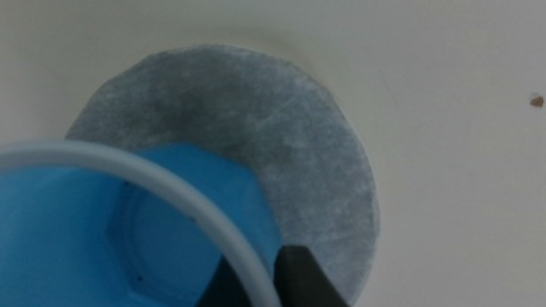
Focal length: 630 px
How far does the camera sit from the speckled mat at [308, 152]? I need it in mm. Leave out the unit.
159

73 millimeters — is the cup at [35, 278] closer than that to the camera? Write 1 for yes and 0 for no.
0

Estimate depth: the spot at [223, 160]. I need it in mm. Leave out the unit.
160

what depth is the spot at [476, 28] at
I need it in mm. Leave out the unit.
157

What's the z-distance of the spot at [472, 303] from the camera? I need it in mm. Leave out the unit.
163

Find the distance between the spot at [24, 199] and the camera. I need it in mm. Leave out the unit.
161

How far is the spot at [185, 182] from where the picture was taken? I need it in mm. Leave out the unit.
161

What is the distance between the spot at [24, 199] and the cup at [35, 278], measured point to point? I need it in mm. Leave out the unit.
21

